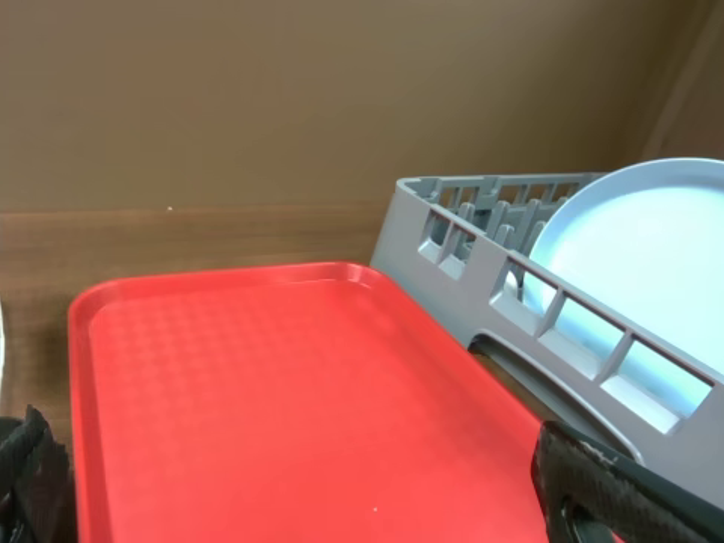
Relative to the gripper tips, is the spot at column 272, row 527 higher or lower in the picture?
lower
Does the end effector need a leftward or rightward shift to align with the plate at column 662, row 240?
right
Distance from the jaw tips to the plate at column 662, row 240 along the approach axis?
approx. 29.5 centimetres
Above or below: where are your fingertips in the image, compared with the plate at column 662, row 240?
below
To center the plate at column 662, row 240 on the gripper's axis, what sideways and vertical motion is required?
right: 29.5 centimetres, down: 7.7 centimetres
